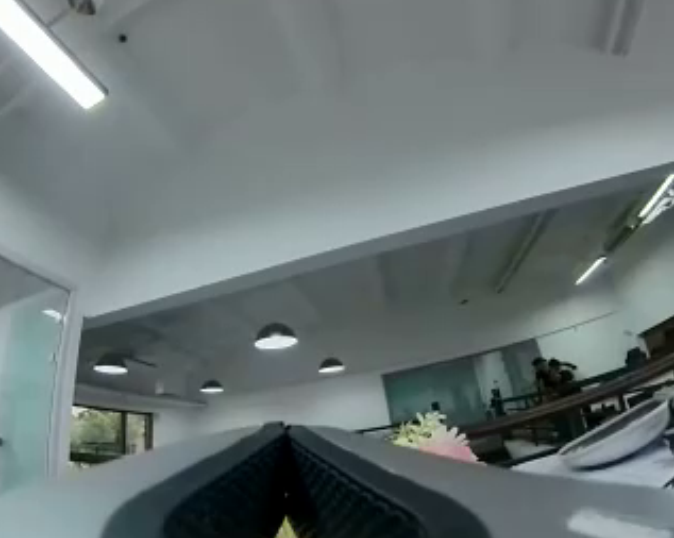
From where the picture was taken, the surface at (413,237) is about two hundred fifteen centimetres away.
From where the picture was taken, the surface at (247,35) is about two hundred sixteen centimetres away.
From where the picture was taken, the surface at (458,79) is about two hundred fifty-five centimetres away.
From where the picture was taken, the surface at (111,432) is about five hundred sixty-one centimetres away.
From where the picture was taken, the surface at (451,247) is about five hundred forty-eight centimetres away.
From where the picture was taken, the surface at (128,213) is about two hundred eighty-five centimetres away.
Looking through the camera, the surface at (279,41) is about two hundred twenty-eight centimetres away.
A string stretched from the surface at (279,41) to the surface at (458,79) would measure one hundred fifty-five centimetres.
